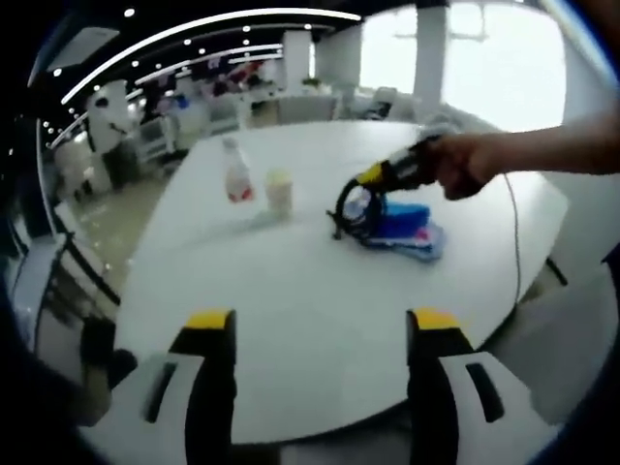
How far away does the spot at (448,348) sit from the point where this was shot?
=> 6.5 centimetres.
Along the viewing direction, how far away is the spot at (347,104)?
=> 263.4 centimetres.
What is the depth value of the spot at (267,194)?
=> 36.9 centimetres.
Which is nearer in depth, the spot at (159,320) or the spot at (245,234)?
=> The spot at (159,320).
